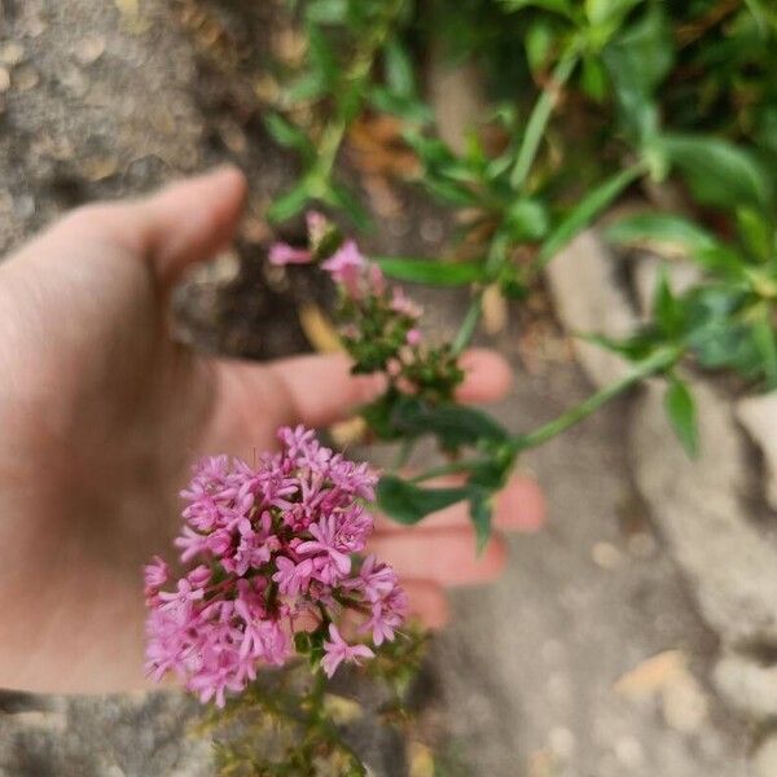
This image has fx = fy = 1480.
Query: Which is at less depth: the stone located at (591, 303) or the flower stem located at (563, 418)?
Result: flower stem
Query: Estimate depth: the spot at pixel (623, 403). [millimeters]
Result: 756
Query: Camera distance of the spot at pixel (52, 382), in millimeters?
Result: 519
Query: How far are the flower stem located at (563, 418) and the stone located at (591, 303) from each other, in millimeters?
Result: 177
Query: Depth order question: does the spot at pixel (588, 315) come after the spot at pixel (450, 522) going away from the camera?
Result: Yes.
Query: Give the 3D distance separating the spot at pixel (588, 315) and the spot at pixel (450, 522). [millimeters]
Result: 197
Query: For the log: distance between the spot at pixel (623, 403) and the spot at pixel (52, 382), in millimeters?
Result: 336
